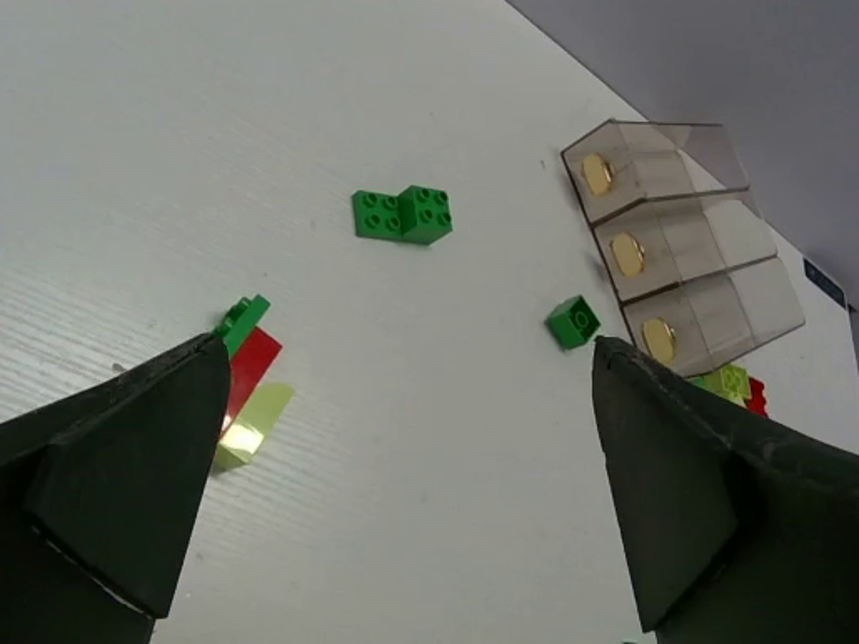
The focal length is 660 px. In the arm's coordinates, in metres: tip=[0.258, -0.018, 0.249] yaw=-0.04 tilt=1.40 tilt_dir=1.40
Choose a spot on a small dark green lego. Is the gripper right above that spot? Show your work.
Small dark green lego: at (571, 321)
Spot straight below the gripper: (129, 485)
Error right in the image ≈ 0.302 m
Error up in the image ≈ 0.156 m
Image right, in the arm's axes = (cos(yaw), sin(yaw)) = (cos(-0.04), sin(-0.04)) = (0.999, -0.040)
Image up, in the arm's axes = (-sin(yaw), cos(yaw)) = (0.040, 0.999)
Move = error right × image right + error up × image up = 0.302 × (0.999, -0.040) + 0.156 × (0.040, 0.999) = (0.308, 0.144) m
Target = tip + move = (0.258, -0.018) + (0.308, 0.144) = (0.566, 0.126) m
Distance to move = √(0.308² + 0.144²) = 0.340 m
Lined up (within 0.02 m)? 0.340 ≥ 0.02, so no
